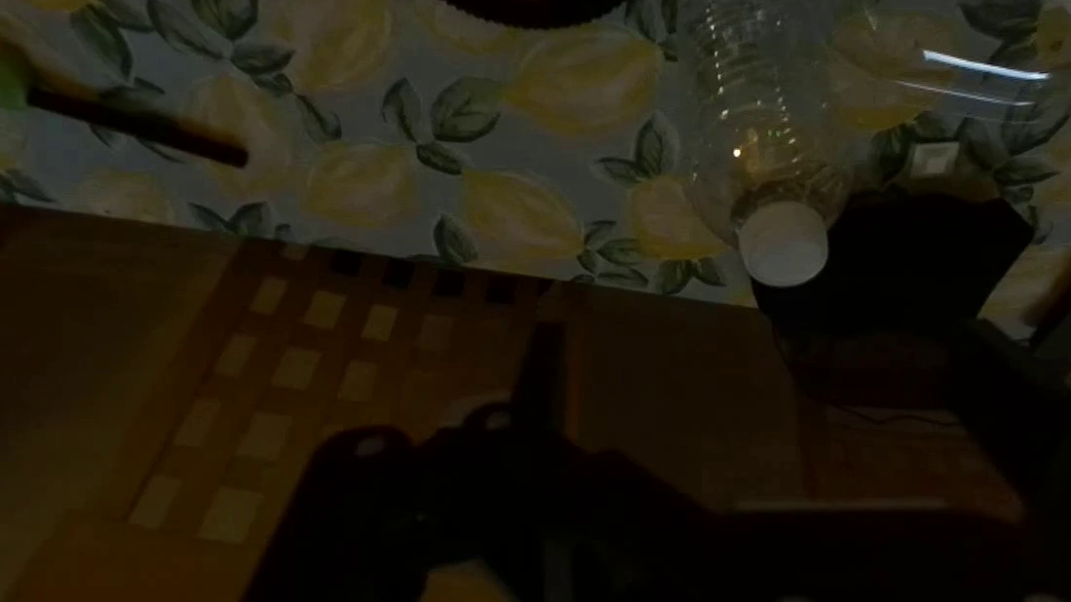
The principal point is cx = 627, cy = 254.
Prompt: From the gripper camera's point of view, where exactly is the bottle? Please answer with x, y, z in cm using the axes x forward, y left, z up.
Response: (23.1, -4.5, 2.4)

